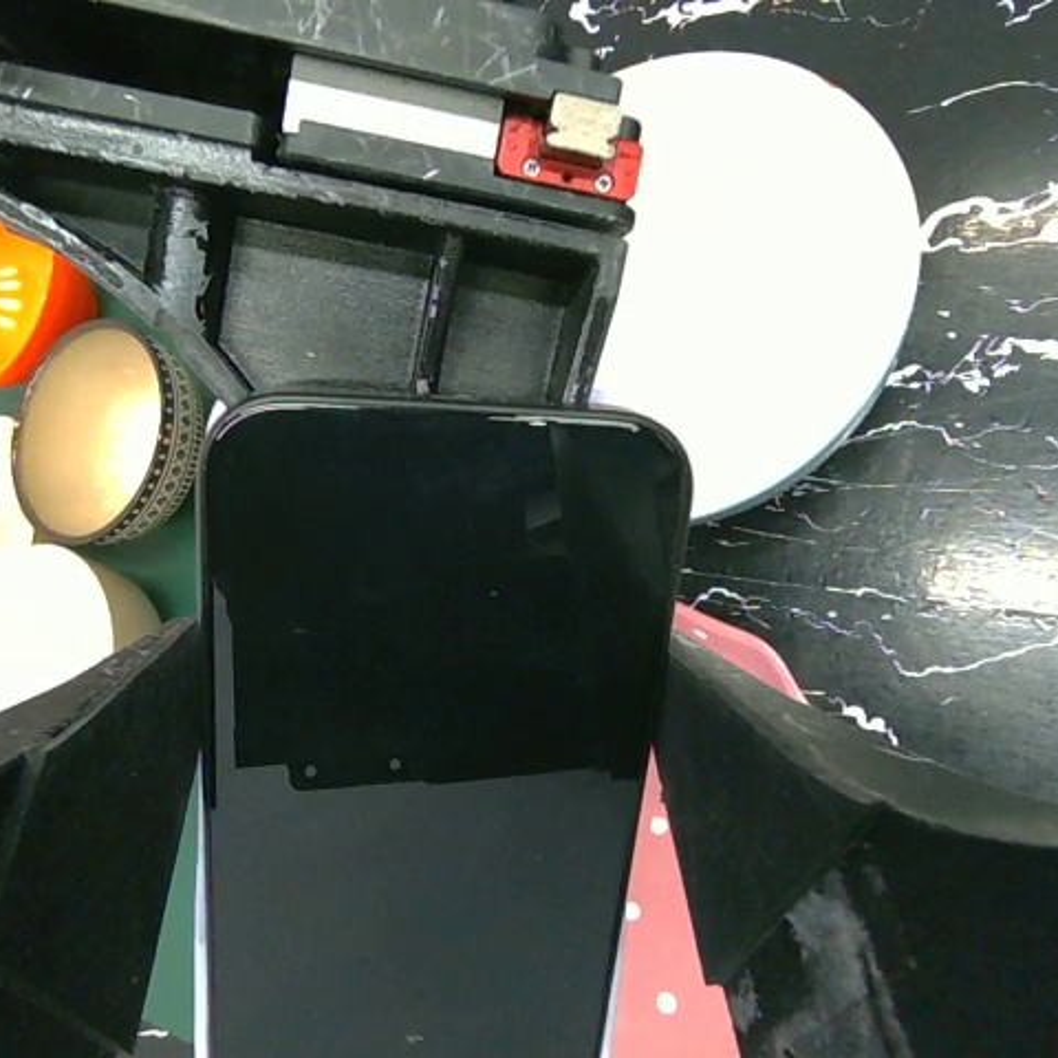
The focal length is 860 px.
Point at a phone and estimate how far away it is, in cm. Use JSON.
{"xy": [437, 596], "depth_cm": 12.1}
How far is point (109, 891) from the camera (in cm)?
9.7
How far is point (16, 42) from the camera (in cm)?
10.9
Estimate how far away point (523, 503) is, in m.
0.119
